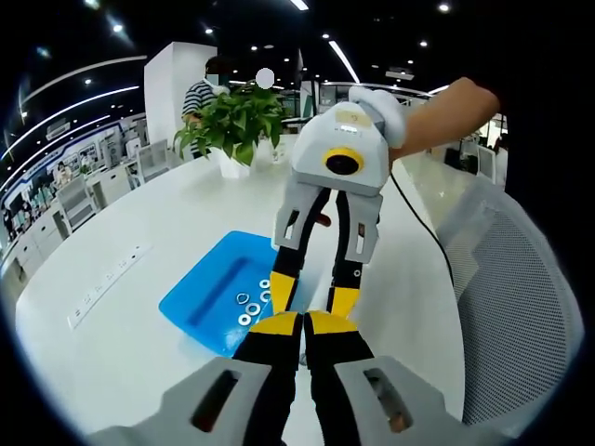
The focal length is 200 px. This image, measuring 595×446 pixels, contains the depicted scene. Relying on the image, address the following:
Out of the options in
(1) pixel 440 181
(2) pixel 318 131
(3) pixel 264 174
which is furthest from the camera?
(1) pixel 440 181

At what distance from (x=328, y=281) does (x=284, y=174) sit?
495 millimetres

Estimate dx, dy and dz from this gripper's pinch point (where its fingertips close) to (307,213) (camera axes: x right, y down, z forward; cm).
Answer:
(0.1, -6.7, 5.3)

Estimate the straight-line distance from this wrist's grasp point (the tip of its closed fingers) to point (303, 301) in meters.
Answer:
0.135

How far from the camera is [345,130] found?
111mm

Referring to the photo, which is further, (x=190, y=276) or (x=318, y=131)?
(x=190, y=276)

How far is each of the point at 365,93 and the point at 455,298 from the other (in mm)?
296

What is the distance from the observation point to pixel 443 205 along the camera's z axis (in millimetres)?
2213

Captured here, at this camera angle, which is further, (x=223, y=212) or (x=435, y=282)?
(x=223, y=212)

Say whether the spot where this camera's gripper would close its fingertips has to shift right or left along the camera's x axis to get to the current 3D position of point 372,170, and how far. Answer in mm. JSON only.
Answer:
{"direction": "right", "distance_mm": 46}

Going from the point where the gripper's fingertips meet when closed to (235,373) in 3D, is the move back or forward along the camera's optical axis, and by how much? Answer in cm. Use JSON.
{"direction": "back", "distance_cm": 6.6}

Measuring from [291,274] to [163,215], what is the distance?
497mm

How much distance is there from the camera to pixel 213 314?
217 mm

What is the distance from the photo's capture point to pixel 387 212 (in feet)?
1.433

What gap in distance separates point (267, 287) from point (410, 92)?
6.766 metres

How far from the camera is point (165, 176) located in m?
0.825

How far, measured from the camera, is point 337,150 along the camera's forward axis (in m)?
0.117

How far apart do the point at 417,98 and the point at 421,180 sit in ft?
12.112

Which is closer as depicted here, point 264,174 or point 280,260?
point 280,260

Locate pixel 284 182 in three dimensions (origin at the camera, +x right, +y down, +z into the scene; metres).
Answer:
(-0.052, -0.129, 0.607)

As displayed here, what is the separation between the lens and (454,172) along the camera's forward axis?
363.2cm

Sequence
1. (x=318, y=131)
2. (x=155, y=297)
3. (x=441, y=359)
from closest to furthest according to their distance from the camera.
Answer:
1. (x=318, y=131)
2. (x=441, y=359)
3. (x=155, y=297)

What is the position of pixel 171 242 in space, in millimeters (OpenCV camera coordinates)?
(-279, 40, 353)

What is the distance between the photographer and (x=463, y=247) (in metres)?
0.282

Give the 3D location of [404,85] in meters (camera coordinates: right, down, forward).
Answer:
(3.175, -4.231, 4.296)

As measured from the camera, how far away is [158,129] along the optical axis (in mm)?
2360

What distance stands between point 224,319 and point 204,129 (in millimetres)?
564
